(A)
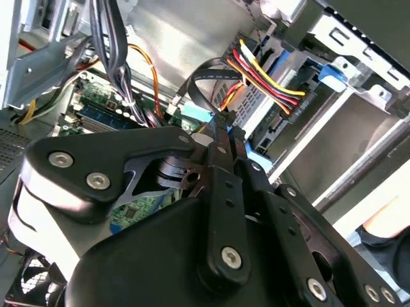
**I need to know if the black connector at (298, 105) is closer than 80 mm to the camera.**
no

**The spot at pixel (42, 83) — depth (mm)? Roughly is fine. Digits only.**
188

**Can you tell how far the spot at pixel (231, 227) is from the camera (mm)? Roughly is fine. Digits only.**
73

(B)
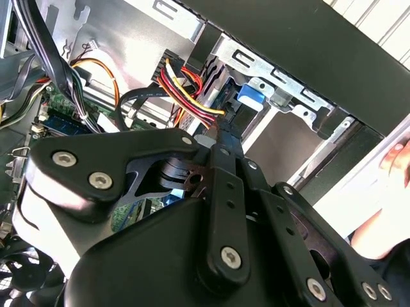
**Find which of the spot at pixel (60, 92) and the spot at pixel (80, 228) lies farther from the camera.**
spot at pixel (60, 92)

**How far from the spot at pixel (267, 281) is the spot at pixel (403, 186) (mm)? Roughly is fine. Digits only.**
384

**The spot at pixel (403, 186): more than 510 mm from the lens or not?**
no

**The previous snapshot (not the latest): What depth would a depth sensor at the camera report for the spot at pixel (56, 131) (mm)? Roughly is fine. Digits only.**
325

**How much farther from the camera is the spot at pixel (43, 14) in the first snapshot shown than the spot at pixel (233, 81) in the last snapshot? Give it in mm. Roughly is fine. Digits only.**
85

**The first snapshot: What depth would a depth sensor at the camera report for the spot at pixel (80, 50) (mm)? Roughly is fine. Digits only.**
200

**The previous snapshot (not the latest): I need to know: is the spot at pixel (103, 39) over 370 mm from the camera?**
no

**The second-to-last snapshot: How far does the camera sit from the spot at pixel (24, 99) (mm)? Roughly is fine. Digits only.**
167

